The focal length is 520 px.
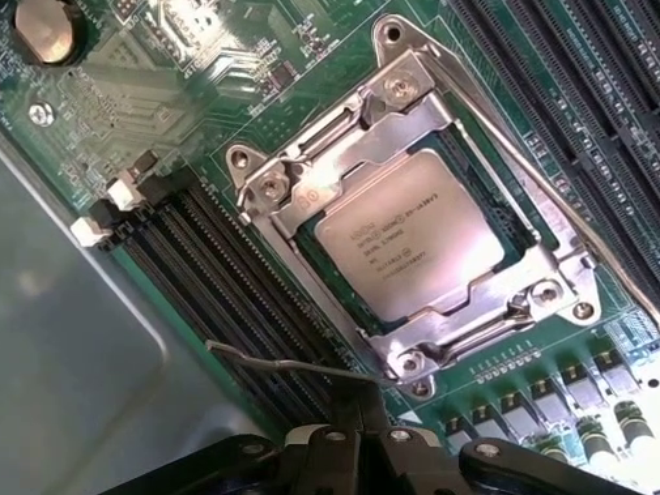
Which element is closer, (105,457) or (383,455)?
(383,455)

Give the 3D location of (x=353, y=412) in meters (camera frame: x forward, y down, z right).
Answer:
(0.129, 0.041, 0.006)

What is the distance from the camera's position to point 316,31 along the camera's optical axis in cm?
13.8

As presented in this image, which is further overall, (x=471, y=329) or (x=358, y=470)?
(x=471, y=329)

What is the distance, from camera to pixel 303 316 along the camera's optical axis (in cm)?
16.9

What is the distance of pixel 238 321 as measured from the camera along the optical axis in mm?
172

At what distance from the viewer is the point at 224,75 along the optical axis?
147 mm

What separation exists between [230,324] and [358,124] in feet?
0.260

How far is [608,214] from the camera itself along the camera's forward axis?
0.135 m

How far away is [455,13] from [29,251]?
0.141m

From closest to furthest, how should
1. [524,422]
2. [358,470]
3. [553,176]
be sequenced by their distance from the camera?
[358,470] → [553,176] → [524,422]

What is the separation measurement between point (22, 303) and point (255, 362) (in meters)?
0.075

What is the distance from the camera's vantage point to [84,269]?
0.170m

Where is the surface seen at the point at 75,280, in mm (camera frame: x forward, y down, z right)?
(164, 11, -83)

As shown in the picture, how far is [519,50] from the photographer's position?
12.7cm

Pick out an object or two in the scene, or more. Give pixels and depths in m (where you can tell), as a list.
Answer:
- cpu cover (285, 190): 0.149 m
- thin wire locking lever (285, 363)

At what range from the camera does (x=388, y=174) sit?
139mm

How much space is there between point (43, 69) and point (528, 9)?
14.2 centimetres
